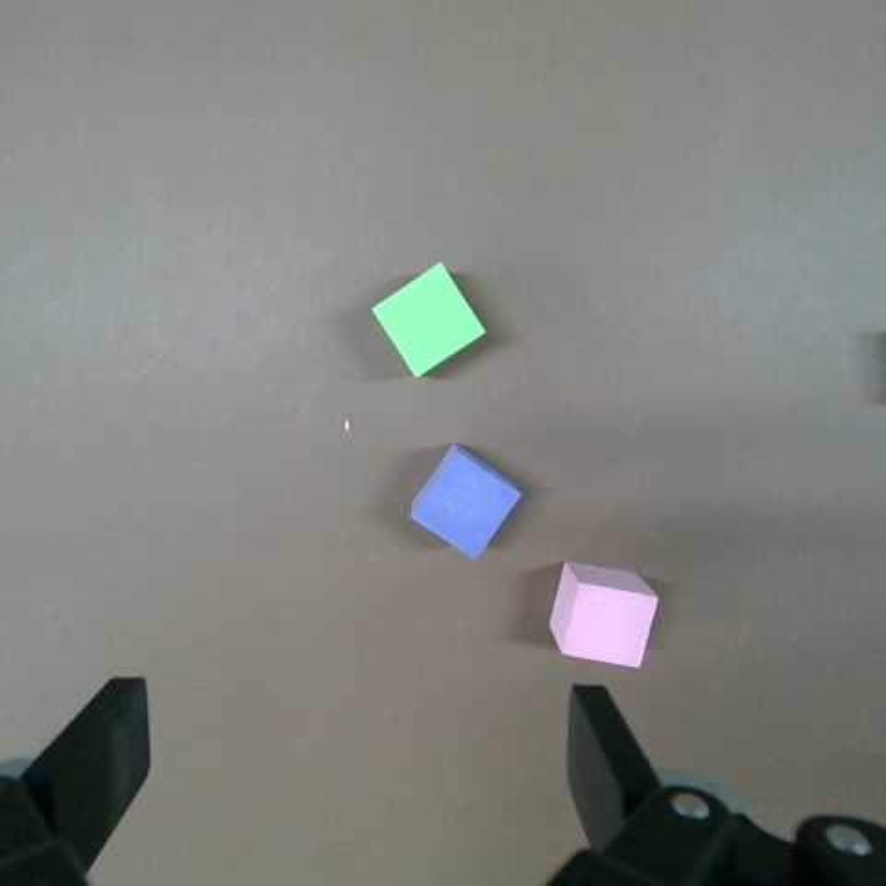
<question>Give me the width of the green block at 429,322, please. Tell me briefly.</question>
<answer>Probably around 62mm.</answer>
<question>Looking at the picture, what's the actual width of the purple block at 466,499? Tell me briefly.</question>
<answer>Around 64mm across.</answer>
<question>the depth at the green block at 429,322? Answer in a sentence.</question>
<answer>I'd estimate 525mm.</answer>
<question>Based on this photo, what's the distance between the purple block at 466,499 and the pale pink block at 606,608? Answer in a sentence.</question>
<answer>The distance is about 135mm.</answer>
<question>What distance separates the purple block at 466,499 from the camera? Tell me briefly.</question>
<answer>Roughly 540mm.</answer>
